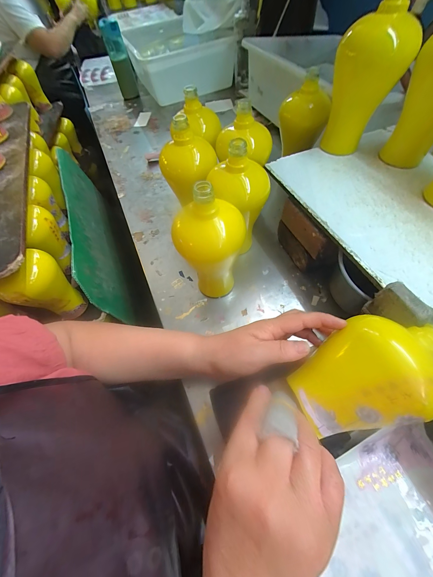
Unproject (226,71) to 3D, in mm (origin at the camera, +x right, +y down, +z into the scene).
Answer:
(36, -813, 851)

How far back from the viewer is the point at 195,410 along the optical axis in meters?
0.346

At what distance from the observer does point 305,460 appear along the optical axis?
155mm

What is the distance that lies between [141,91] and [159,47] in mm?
145

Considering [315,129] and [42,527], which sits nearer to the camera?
[42,527]

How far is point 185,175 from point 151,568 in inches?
19.82

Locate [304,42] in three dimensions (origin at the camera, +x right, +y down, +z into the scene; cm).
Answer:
(26.1, -72.8, 67.3)

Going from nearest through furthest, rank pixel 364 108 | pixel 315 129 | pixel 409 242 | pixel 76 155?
pixel 409 242, pixel 364 108, pixel 315 129, pixel 76 155

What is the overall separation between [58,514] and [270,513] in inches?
5.54

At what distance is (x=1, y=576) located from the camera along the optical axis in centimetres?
12.4

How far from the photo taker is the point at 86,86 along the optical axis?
84.3 centimetres

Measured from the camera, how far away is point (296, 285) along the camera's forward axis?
0.441 metres

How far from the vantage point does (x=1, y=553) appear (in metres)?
0.128

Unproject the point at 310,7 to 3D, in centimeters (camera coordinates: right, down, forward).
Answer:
(28.8, -85.9, 69.4)

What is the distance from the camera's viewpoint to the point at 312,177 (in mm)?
408

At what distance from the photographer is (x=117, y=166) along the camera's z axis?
676 millimetres

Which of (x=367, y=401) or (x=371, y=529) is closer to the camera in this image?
(x=367, y=401)

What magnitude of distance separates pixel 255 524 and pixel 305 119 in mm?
636

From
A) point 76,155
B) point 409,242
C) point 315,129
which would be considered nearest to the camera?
point 409,242

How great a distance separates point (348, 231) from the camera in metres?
0.335

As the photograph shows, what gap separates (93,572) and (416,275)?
0.414 metres

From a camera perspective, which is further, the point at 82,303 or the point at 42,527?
the point at 82,303

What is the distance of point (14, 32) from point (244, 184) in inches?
39.26
